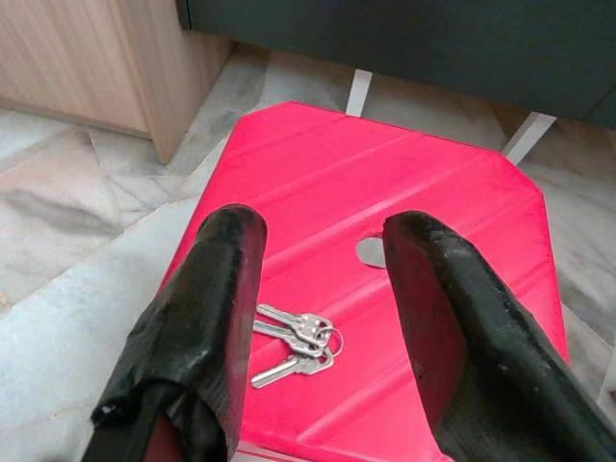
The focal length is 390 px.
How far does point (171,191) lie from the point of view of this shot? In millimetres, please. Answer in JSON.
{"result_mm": 820}
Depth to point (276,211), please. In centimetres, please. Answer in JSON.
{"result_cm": 27.6}
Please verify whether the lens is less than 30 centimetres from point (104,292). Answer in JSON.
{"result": false}
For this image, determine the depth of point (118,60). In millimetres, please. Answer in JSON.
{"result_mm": 641}
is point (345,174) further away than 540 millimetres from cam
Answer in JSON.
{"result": false}
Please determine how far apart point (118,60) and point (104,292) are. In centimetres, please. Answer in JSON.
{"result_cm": 39.8}
